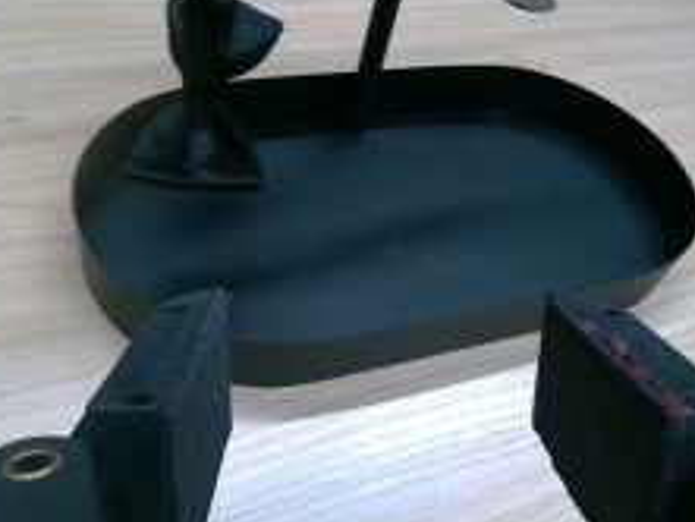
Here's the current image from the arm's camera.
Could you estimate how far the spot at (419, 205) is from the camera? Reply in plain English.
The distance between the lens and the spot at (419, 205) is 340 mm.
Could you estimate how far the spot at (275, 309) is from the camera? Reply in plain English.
The distance between the lens and the spot at (275, 309) is 279 mm.
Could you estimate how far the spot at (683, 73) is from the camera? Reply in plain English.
The distance between the lens and the spot at (683, 73) is 501 mm.
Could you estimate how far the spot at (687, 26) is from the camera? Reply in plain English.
The distance between the lens and the spot at (687, 26) is 557 mm.
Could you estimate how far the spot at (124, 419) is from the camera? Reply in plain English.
The distance between the lens and the spot at (124, 419) is 69 mm.
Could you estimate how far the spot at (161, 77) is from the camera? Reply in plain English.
The distance between the lens and the spot at (161, 77) is 373 mm.
